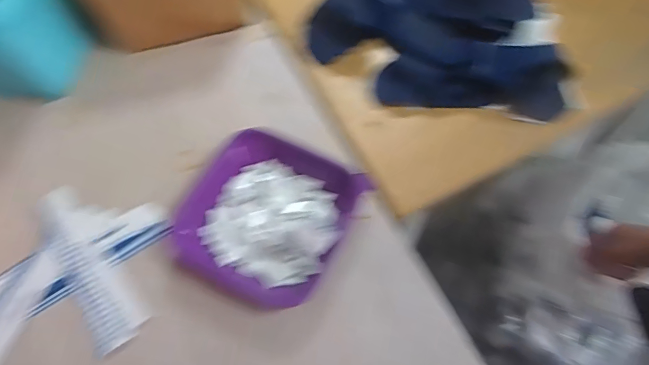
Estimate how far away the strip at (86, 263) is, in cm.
49.7
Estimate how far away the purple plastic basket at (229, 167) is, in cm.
49.6
